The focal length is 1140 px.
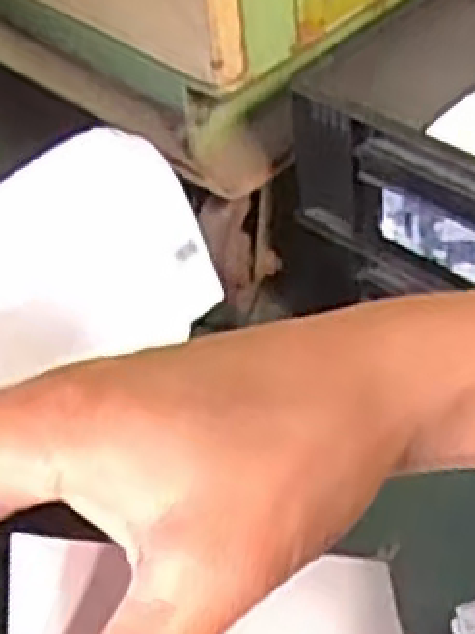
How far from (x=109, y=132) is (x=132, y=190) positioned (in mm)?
65

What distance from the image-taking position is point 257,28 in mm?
755

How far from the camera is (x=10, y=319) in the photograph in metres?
0.776

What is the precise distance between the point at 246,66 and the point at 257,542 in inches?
21.60

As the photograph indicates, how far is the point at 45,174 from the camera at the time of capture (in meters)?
0.835

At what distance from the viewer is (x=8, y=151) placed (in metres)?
0.984

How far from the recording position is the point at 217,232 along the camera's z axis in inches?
33.01

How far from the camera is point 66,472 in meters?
0.228

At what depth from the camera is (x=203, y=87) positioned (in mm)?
738

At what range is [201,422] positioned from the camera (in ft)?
0.748

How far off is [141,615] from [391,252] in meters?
0.551

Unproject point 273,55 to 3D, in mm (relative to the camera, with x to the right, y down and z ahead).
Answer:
(25, -176, 770)

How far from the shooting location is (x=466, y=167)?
25.63 inches

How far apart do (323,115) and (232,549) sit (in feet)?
1.766

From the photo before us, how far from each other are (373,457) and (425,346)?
0.028 m

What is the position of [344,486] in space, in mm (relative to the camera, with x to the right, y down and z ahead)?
(22, 34, 230)

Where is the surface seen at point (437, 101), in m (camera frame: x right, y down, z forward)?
(0.166, -0.178, 0.937)
